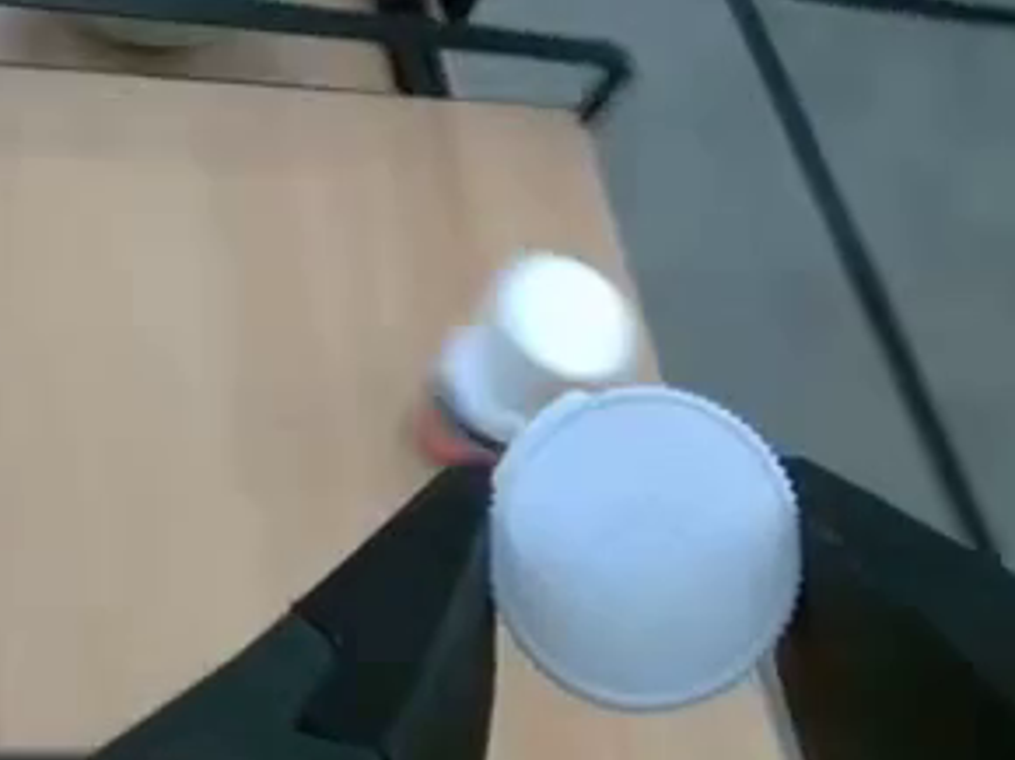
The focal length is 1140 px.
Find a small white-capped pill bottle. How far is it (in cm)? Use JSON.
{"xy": [645, 544], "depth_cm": 9.2}
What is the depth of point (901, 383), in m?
1.60
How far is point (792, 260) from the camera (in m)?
1.63
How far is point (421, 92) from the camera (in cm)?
55.3
